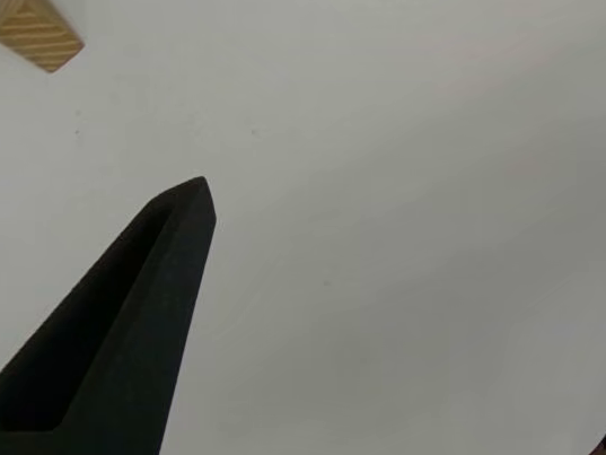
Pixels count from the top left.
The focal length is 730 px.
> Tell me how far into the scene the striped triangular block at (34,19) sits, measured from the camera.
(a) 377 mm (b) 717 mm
a
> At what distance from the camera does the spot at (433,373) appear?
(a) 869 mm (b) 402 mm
b
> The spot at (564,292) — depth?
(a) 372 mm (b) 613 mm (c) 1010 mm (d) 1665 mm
a
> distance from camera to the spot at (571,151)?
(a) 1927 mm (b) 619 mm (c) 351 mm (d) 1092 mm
c
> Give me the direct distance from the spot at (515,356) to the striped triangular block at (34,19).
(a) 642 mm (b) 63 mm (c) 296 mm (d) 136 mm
c
